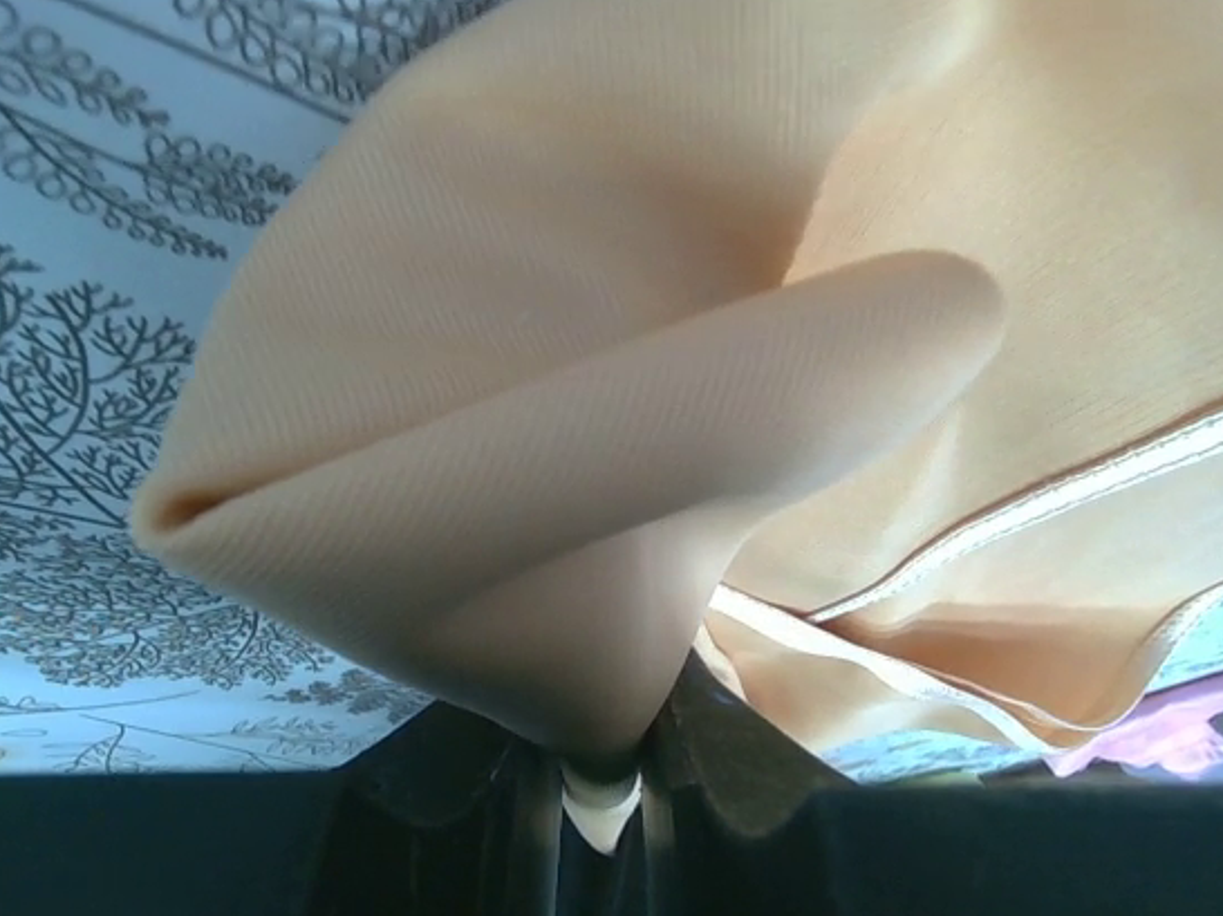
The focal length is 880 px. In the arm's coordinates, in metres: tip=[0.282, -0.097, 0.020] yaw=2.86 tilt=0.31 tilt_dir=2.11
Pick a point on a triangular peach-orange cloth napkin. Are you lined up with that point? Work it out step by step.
Triangular peach-orange cloth napkin: pixel (897, 301)
Where the gripper would land: (592, 587)
Gap right in the image ~ 0.023 m
Gap up in the image ~ 0.085 m
Image right, in the arm's axes = (cos(yaw), sin(yaw)) = (cos(2.86), sin(2.86)) = (-0.961, 0.278)
Image up, in the arm's axes = (-sin(yaw), cos(yaw)) = (-0.278, -0.961)
Move = gap right * image right + gap up * image up = 0.023 * (-0.961, 0.278) + 0.085 * (-0.278, -0.961) = (-0.046, -0.075) m
Goal = tip + move = (0.282, -0.097) + (-0.046, -0.075) = (0.236, -0.172) m
Length of the move = sqrt((-0.046)**2 + (-0.075)**2) = 0.088 m
Lined up (within 0.02 m)? 0.088 >= 0.02, so no
